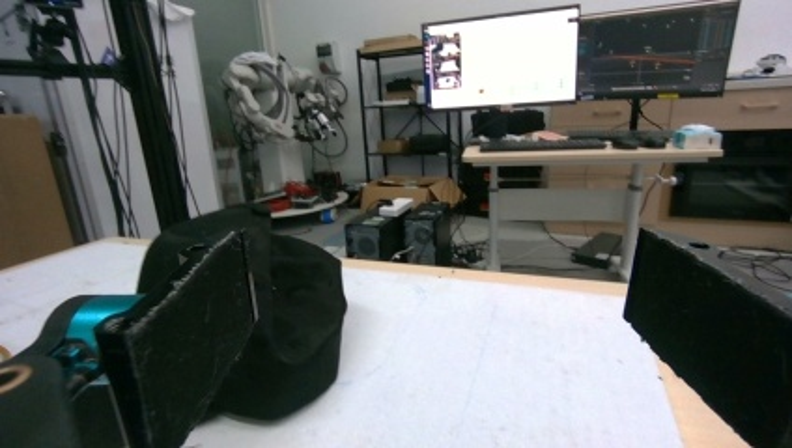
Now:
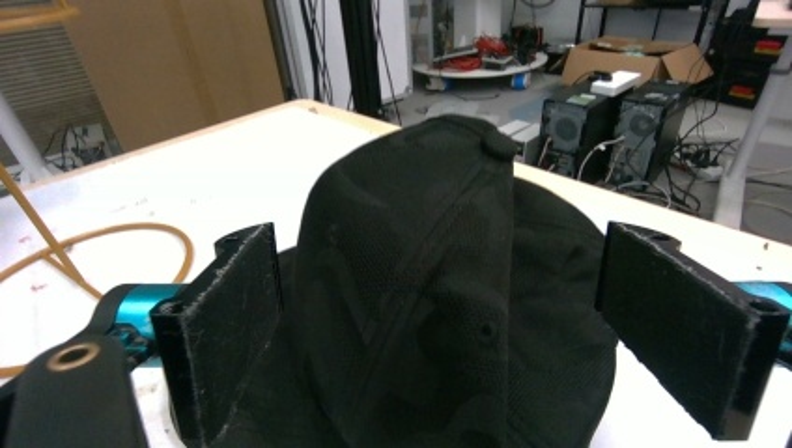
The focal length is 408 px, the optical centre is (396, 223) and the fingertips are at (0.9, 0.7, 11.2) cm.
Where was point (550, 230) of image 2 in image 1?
[301, 256]
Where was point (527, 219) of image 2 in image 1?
[289, 252]
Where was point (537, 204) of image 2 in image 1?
[294, 245]
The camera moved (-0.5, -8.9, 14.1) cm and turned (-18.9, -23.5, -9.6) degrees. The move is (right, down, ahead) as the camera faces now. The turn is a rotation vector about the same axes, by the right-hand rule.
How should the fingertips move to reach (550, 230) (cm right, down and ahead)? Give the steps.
Same point in image 1: (301, 256)
Lens distortion: small
Corrected for the turn = (301, 256) rotated by (18.9, 23.5, 9.6) degrees = (479, 116)
Disparity in y = 116 − 230 = -114 px
Pixels from centre = 116 − 223 = -107 px
Depth = (focal length × move down − pixels from centre × move ahead) / disparity = (408 × (-8.9) − (-107) × 14.1) / (-114) = (-3631.2 − (-1508.7)) / (-114) = -2122.5 / (-114) = 18.6 cm
Right of the camera = (x − centre x) × depth / focal length = (550 − 396) × 18.6 / 408 = 7.0 cm
Down from the camera = (y − centre y) × depth / focal length = (230 − 223) × 18.6 / 408 = 0.3 cm
From the fingertips = (right, down, depth) − fingertips = (7.0, 0.3, 18.6) − (0.9, 0.7, 11.2) = (6.1, -0.4, 7.4) cm
Is that point where the fingertips would close? no
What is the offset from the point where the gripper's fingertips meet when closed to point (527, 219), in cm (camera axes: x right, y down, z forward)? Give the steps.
Same point in image 1: (289, 252)
Lens distortion: small
Corrected for the turn = (289, 252) rotated by (18.9, 23.5, 9.6) degrees = (468, 110)
Disparity in y = 110 − 219 = -109 px
Pixels from centre = 110 − 223 = -113 px
Depth = (focal length × move down − pixels from centre × move ahead) / disparity = (408 × (-8.9) − (-113) × 14.1) / (-109) = (-3631.2 − (-1593.3)) / (-109) = -2037.9 / (-109) = 18.7 cm
Right of the camera = (x − centre x) × depth / focal length = (527 − 396) × 18.7 / 408 = 6.0 cm
Down from the camera = (y − centre y) × depth / focal length = (219 − 223) × 18.7 / 408 = -0.2 cm
From the fingertips = (right, down, depth) − fingertips = (6.0, -0.2, 18.7) − (0.9, 0.7, 11.2) = (5.1, -0.9, 7.5) cm
Is that point where the fingertips would close? no
